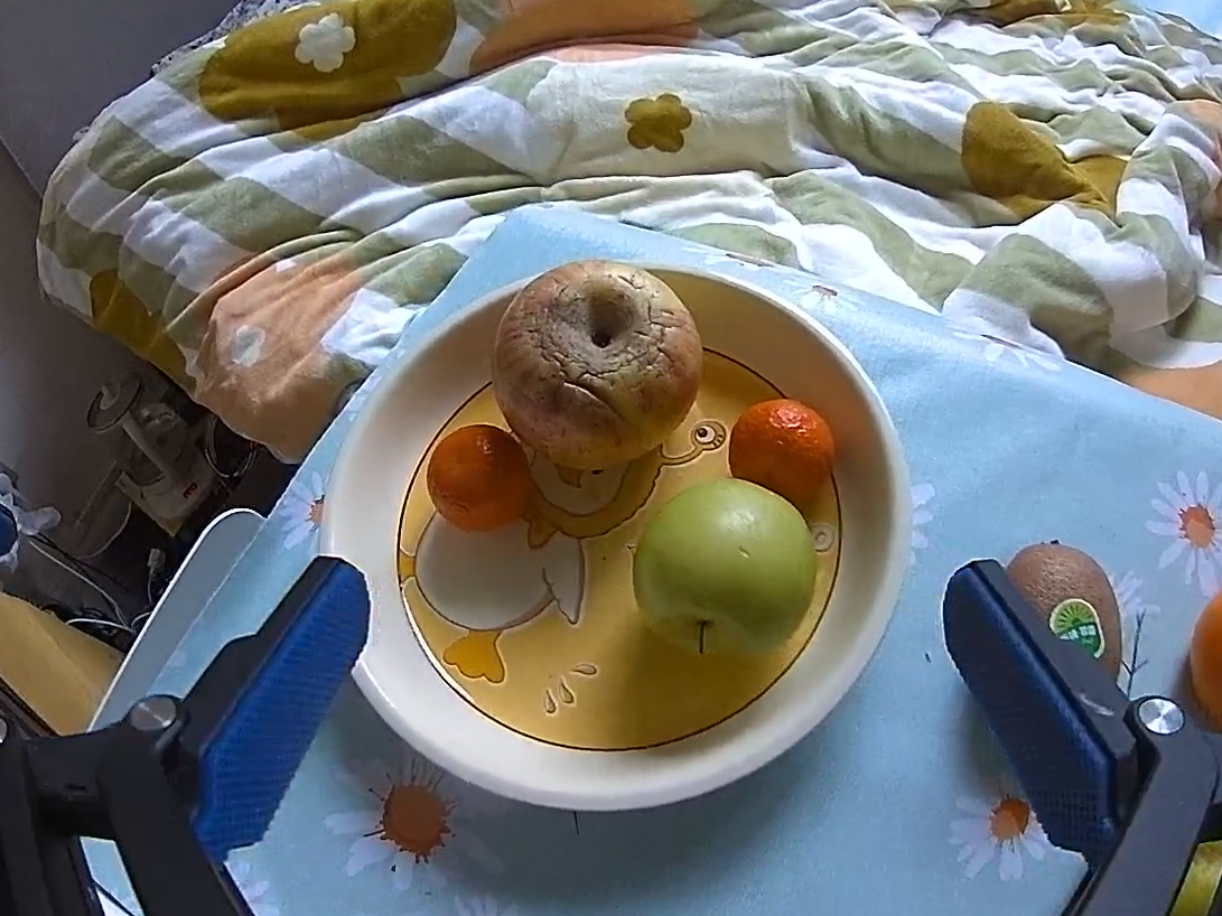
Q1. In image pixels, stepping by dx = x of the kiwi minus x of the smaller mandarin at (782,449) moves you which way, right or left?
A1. right

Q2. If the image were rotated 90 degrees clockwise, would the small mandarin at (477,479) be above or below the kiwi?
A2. above

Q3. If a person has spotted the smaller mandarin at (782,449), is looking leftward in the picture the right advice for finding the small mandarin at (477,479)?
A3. yes

